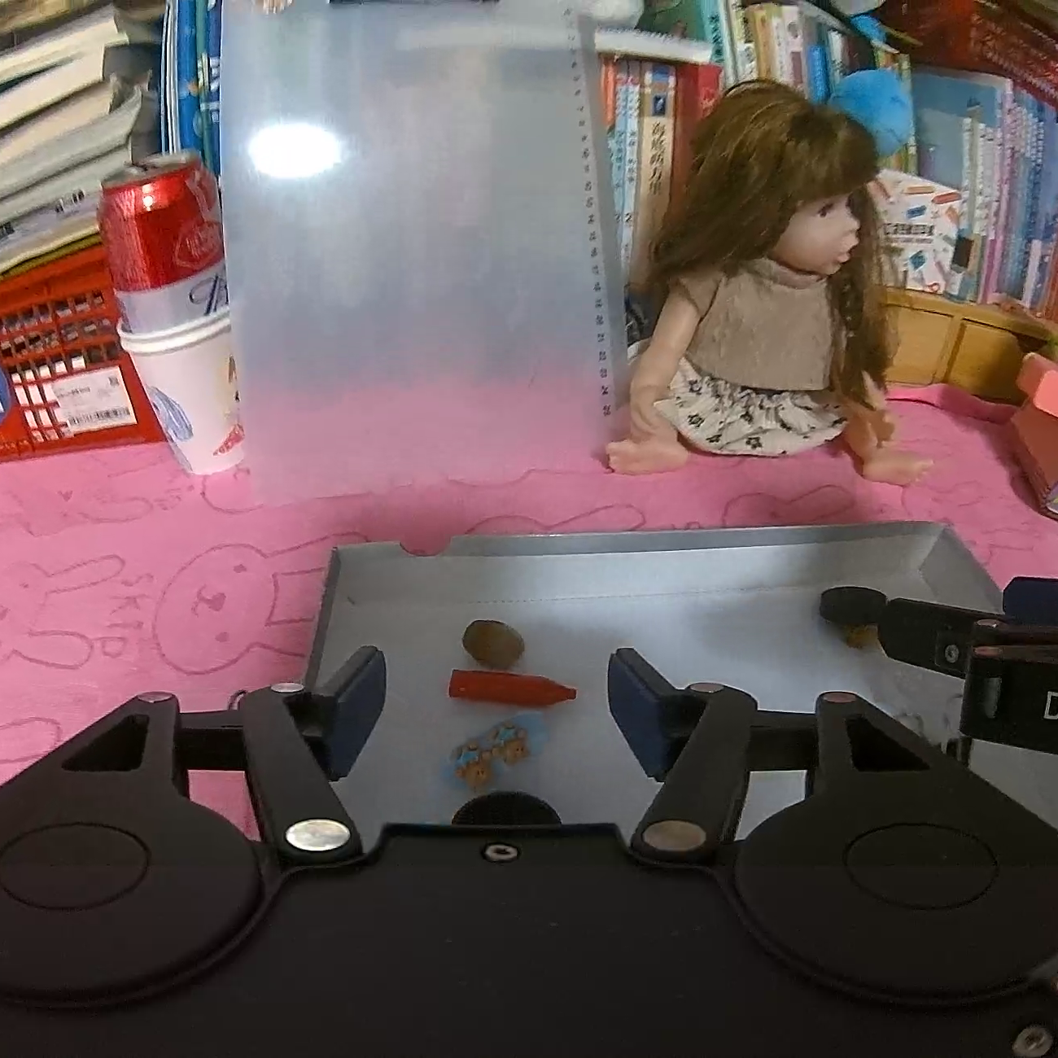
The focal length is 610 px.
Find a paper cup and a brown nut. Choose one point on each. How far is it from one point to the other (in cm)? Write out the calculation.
Paper cup: at (173, 325), depth ≈ 27.4 cm
Brown nut: at (493, 640), depth ≈ 23.1 cm
Offset across the image ≈ 22.3 cm
Depth offset = 27.4 − 23.1 = 4.3 cm
Distance = √(offset across the image² + depth offset²) = √(22.3² + 4.3²) = 22.7 cm
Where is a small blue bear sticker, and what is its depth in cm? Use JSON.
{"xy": [496, 750], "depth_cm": 19.3}
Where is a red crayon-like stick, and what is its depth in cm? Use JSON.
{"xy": [510, 688], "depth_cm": 21.5}
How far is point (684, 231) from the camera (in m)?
0.313
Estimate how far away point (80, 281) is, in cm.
29.5
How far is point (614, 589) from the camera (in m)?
0.258
